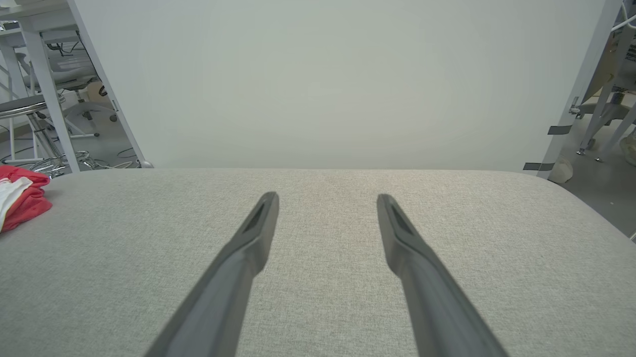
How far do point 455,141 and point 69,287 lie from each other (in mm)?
720

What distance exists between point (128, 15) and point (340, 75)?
0.549 m

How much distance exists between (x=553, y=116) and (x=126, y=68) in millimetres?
1070

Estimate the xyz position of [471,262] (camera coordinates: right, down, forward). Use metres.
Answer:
(0.165, 0.090, 0.261)

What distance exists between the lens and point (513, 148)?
1.867 ft

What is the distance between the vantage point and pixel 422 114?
0.570m

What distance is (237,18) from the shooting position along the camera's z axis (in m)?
0.543

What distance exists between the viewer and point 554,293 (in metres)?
0.225

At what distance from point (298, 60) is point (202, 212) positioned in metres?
0.403

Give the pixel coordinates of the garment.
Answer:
(19, 200)

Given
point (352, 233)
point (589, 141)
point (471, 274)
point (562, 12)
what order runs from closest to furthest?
point (471, 274) → point (352, 233) → point (562, 12) → point (589, 141)

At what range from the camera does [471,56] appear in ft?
1.609

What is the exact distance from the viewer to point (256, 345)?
0.665ft

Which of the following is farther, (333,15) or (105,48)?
(105,48)

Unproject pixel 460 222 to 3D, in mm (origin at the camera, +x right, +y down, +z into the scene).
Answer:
(184, 57, 316)

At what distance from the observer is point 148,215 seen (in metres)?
0.359

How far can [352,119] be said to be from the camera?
613mm

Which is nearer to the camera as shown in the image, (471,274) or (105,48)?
(471,274)
